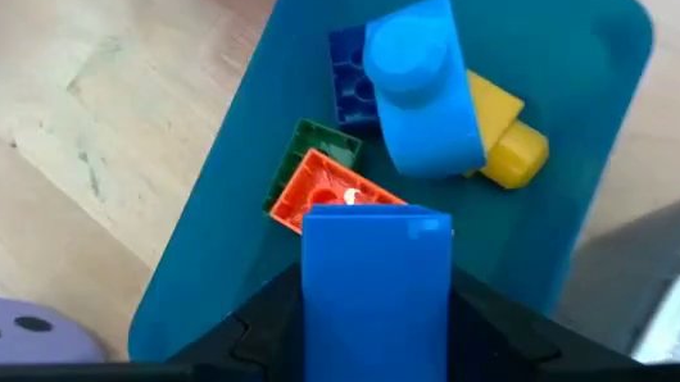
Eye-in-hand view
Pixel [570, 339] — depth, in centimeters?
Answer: 6.4cm
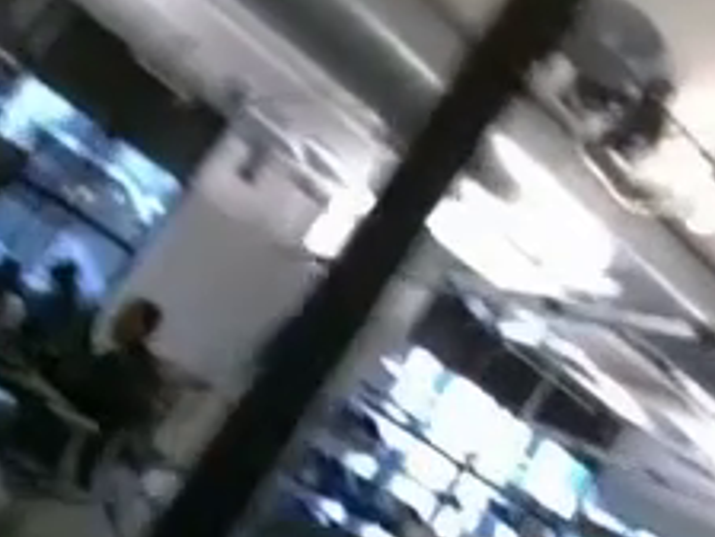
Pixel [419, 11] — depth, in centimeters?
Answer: 427.2cm
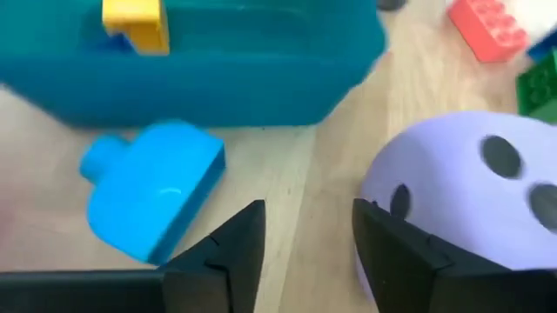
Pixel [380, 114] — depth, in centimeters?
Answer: 19.6cm
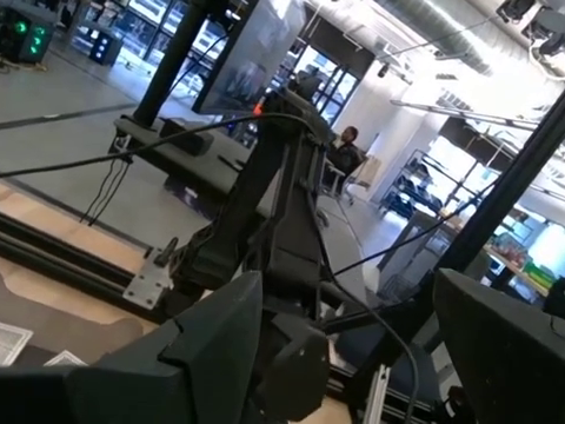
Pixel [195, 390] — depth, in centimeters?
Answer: 6.3cm
